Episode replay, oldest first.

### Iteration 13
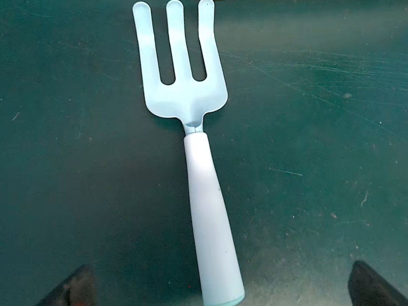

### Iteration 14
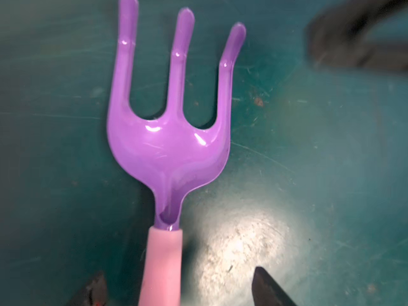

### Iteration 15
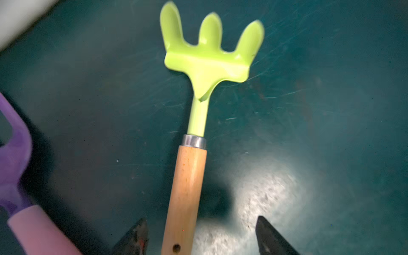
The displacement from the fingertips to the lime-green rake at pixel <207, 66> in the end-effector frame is 0.4 centimeters to the right, 8.2 centimeters up and 6.6 centimeters forward.
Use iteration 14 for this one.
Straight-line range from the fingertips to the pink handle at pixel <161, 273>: 1.4 centimeters.
